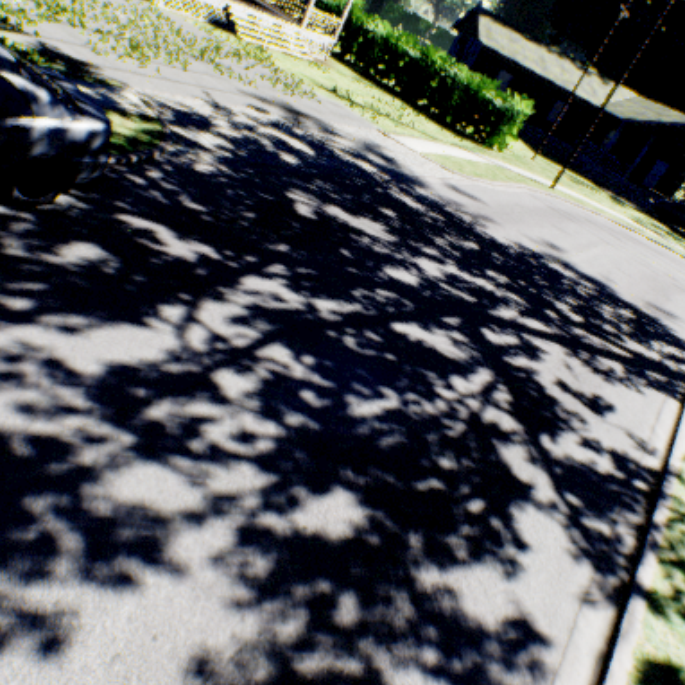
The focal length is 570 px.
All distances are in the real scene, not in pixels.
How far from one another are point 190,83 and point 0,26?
4087 mm

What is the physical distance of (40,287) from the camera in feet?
20.1

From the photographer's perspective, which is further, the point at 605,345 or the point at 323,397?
the point at 605,345

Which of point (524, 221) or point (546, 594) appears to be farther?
point (524, 221)

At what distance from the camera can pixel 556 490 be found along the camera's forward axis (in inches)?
280

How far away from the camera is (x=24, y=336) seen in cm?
555

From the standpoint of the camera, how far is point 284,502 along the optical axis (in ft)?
17.3

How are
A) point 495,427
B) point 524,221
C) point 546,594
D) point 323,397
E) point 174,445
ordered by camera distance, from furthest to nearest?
1. point 524,221
2. point 495,427
3. point 323,397
4. point 546,594
5. point 174,445

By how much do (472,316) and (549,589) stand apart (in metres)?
5.25

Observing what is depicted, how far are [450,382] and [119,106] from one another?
8.02m

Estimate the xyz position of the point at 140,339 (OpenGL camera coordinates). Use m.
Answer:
(-2.04, 0.07, -6.14)

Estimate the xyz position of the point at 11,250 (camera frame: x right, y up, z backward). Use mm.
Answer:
(-3513, 1034, -6412)

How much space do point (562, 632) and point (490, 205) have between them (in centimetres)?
1456

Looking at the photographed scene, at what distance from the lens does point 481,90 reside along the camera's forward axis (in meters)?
27.4

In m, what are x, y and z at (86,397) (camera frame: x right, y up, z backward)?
(-2.19, -0.43, -5.29)

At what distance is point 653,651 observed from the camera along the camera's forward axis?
555cm

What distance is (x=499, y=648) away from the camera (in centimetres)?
504

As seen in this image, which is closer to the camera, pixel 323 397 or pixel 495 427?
pixel 323 397

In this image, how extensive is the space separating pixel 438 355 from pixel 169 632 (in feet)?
17.5

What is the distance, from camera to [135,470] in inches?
194

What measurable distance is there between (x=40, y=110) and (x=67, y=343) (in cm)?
289

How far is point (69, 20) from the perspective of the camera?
14.1 meters

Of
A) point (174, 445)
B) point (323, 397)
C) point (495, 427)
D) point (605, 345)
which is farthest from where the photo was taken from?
point (605, 345)
